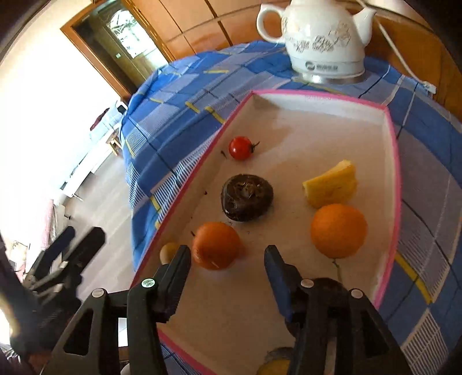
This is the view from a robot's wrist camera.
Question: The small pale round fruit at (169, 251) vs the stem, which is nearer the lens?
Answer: stem

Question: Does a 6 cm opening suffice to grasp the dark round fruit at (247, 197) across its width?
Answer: Yep.

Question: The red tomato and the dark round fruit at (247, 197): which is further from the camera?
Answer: red tomato

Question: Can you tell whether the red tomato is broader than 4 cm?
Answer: Nope.

